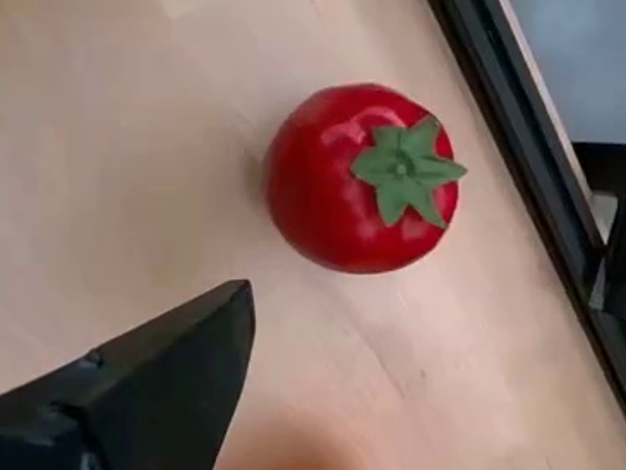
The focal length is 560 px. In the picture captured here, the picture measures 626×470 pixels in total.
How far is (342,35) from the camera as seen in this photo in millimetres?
234

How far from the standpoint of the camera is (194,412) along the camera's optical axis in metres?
0.09

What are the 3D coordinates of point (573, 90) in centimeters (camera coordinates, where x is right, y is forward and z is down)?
(60.5, 121.1, -33.8)

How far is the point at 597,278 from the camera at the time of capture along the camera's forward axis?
0.25 metres

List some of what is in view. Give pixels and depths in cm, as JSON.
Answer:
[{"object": "red tomato", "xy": [357, 179], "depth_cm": 18.1}, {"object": "black frame rail", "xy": [534, 165], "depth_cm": 24.5}]

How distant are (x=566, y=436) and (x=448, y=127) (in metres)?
0.18

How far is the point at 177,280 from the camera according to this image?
0.23 m

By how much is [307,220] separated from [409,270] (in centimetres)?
8.3

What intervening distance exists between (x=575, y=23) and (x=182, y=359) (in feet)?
4.47

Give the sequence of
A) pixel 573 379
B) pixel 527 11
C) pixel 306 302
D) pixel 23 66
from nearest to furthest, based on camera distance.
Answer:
pixel 23 66
pixel 306 302
pixel 573 379
pixel 527 11

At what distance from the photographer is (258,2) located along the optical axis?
225 millimetres

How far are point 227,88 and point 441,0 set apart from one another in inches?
3.92

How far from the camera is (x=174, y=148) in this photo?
0.23 meters

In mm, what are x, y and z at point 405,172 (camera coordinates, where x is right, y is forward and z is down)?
(31, 180, -21)

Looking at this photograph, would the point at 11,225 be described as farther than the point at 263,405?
No

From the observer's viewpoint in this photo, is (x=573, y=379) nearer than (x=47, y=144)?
No

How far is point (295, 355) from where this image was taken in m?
0.25

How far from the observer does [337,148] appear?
0.18m
